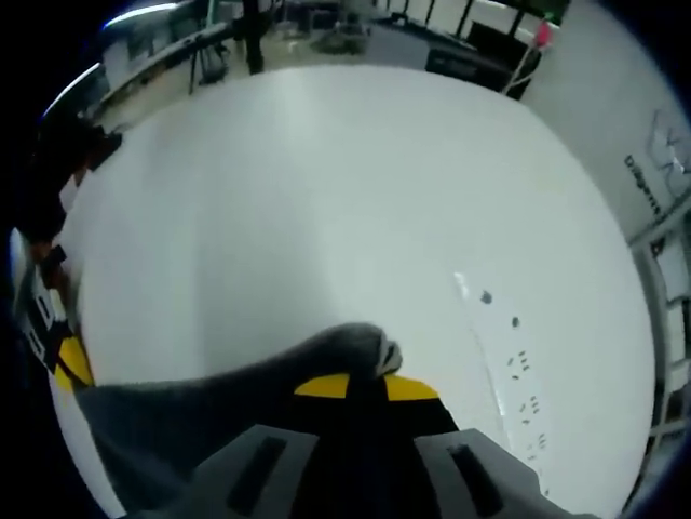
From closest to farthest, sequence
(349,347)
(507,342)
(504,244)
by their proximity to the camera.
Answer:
(349,347)
(507,342)
(504,244)

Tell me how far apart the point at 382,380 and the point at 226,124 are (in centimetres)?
30.7

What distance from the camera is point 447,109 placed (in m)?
0.280

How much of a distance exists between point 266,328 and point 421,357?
96 mm

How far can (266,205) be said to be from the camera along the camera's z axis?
161 millimetres

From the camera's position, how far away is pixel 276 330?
127 mm

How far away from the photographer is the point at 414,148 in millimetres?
213

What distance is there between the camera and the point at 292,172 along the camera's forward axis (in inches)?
7.01

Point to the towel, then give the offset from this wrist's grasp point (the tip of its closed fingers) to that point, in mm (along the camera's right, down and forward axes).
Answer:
(216, 416), offset (-88, 25, -41)

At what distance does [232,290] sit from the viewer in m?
0.133

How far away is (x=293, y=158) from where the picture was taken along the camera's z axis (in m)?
0.186

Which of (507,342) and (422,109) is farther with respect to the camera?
(422,109)

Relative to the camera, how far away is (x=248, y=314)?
0.421 ft

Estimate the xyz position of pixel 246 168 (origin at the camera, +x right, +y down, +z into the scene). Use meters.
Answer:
(-0.102, -0.092, 0.176)

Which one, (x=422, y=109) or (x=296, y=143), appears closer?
(x=296, y=143)

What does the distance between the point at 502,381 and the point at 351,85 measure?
1.346 ft

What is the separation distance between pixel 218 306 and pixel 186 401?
6.7 cm

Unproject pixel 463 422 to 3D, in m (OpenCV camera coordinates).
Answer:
(0.069, 0.100, 0.114)
